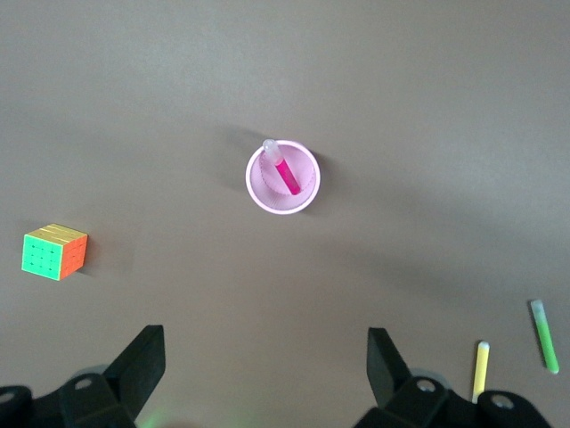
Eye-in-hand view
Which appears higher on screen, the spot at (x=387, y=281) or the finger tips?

The spot at (x=387, y=281).

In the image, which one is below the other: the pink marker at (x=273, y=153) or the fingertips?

The fingertips.

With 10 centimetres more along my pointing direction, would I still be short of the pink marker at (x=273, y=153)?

Yes.

